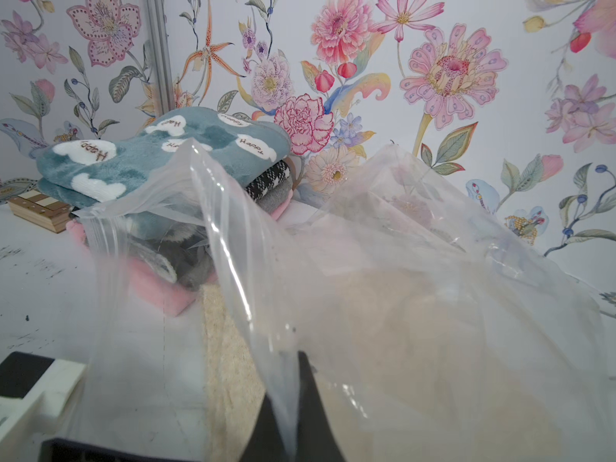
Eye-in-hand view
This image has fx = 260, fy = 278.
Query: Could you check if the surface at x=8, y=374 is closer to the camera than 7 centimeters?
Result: No.
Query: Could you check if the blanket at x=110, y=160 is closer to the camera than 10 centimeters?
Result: No.
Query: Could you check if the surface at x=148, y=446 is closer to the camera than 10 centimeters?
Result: No.
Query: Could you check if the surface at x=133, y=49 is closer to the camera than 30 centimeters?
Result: No.
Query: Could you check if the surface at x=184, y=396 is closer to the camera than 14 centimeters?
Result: No.
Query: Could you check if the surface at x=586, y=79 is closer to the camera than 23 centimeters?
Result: No.
